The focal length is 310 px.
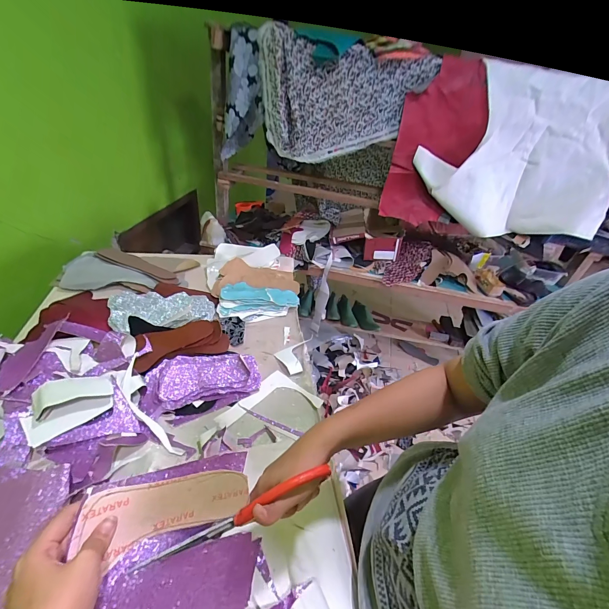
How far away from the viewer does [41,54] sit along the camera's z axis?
3.778 ft

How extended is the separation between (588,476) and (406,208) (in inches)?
46.12

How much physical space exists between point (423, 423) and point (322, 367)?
129.7cm

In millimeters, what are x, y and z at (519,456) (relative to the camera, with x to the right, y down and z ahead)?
(147, 105, 215)

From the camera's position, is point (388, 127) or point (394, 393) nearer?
point (394, 393)

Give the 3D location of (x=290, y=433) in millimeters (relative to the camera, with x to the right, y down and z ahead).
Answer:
(-25, 229, 555)

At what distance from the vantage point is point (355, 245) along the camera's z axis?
1351 mm

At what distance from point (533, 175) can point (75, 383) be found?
142.8 cm

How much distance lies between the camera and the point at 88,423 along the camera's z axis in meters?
0.502

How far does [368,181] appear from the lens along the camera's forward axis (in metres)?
1.425

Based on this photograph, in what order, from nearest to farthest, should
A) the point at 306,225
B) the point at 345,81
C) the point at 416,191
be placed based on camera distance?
the point at 345,81 → the point at 416,191 → the point at 306,225

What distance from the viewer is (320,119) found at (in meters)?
1.121

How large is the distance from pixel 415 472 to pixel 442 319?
4.793 feet

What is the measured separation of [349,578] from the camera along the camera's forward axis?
39.7 cm

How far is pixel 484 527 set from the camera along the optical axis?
0.218 metres

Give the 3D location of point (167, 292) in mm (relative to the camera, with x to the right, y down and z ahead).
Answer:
(-348, -32, 797)

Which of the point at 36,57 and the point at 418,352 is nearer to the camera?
the point at 36,57

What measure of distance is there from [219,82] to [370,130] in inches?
23.62

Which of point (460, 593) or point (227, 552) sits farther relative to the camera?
point (227, 552)

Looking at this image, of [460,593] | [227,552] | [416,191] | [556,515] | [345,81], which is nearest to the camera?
[556,515]

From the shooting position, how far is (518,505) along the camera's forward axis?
202 millimetres

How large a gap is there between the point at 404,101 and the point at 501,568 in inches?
49.49

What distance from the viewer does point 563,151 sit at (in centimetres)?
104.9
